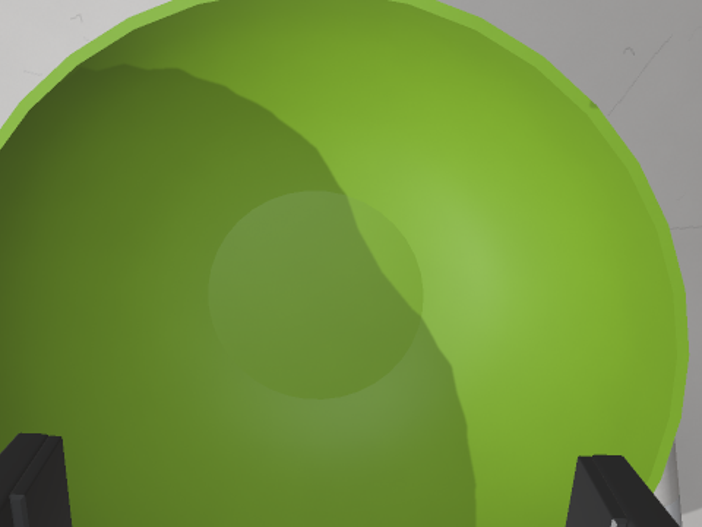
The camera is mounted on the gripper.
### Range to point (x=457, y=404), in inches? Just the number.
10.2

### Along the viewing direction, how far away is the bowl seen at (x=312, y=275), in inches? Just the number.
10.3

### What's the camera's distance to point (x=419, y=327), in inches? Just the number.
10.5

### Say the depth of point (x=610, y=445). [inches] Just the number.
8.3

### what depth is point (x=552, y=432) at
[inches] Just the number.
9.2

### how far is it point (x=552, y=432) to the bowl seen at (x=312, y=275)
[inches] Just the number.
3.9

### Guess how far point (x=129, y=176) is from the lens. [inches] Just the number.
9.0

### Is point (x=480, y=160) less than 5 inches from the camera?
no

